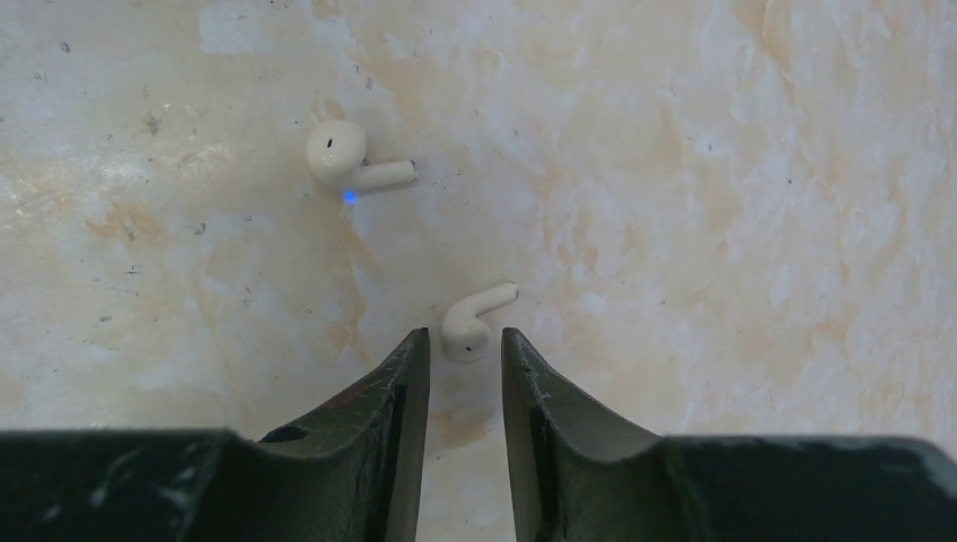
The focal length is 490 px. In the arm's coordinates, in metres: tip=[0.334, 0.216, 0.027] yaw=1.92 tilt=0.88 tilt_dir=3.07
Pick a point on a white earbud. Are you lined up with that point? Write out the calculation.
White earbud: pixel (336, 140)
Going straight down, the gripper lands at: (453, 335)
Offset right in the image ≈ -0.038 m
Offset up in the image ≈ 0.057 m
Image right, in the arm's axes = (cos(yaw), sin(yaw)) = (cos(1.92), sin(1.92)) = (-0.342, 0.940)
Image up, in the arm's axes = (-sin(yaw), cos(yaw)) = (-0.940, -0.342)
Move = offset right * image right + offset up * image up = -0.038 * (-0.342, 0.940) + 0.057 * (-0.940, -0.342) = (-0.041, -0.055) m
Goal = tip + move = (0.334, 0.216) + (-0.041, -0.055) = (0.293, 0.161) m
Distance to move = sqrt((-0.041)^2 + (-0.055)^2) = 0.069 m
Lined up (within 0.02 m)? 0.069 >= 0.02, so no
